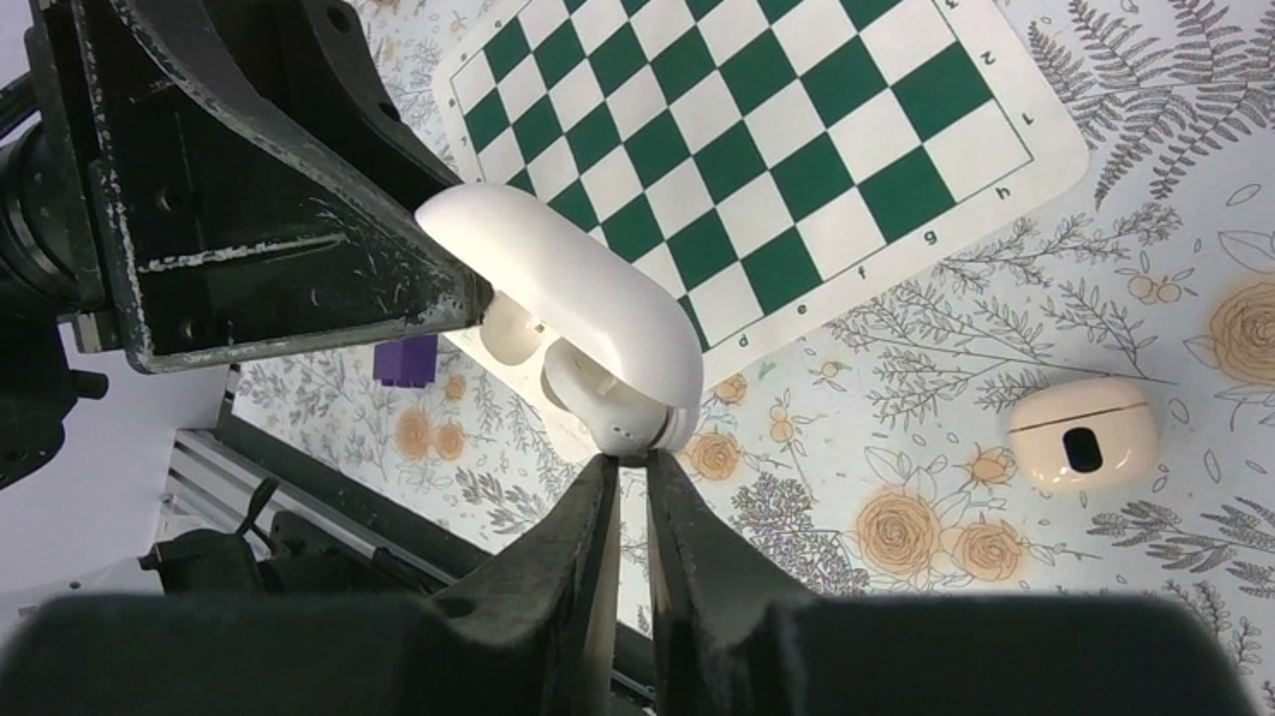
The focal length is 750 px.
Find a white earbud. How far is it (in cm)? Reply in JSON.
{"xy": [631, 423], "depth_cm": 14.0}
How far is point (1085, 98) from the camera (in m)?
0.33
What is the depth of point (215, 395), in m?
0.79
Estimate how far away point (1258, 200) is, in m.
0.30
